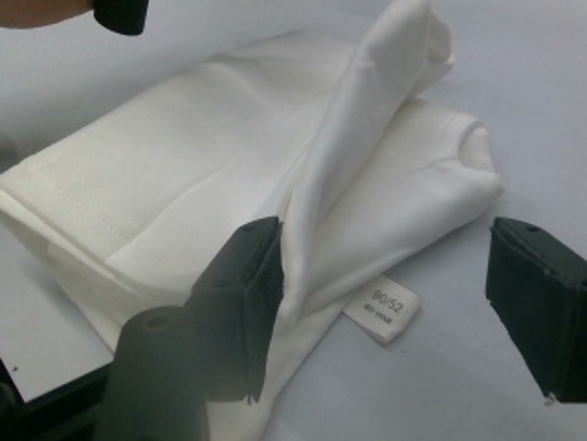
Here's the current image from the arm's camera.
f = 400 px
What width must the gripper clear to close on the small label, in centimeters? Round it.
Approximately 2 cm
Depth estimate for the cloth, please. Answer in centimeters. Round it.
Approximately 15 cm
